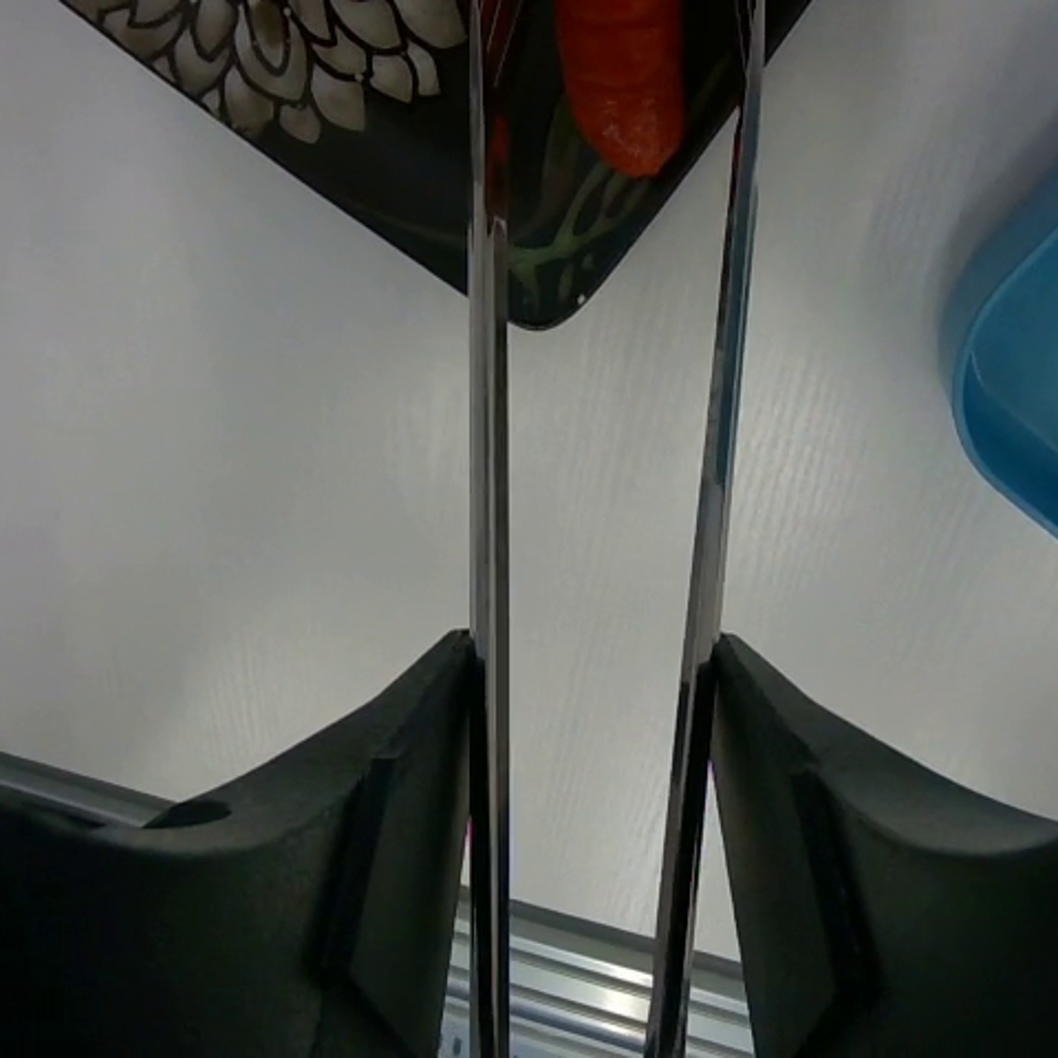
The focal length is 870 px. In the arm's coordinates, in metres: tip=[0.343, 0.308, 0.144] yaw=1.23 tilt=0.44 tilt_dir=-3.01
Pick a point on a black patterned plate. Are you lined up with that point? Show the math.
Black patterned plate: pixel (344, 89)
Going straight down, the gripper lands at: (686, 403)
Offset right in the picture ≈ -0.091 m
Offset up in the picture ≈ 0.087 m
Picture right, in the arm's axes = (cos(yaw), sin(yaw)) = (cos(1.23), sin(1.23)) = (0.334, 0.942)
Picture up, in the arm's axes = (-sin(yaw), cos(yaw)) = (-0.942, 0.334)
Move = offset right · picture right + offset up · picture up = -0.091 · (0.334, 0.942) + 0.087 · (-0.942, 0.334) = (-0.112, -0.057) m
Target = tip + move = (0.343, 0.308) + (-0.112, -0.057) = (0.231, 0.251) m
Length of the move = √((-0.112)² + (-0.057)²) = 0.126 m
Lined up (within 0.02 m)? 0.126 ≥ 0.02, so no
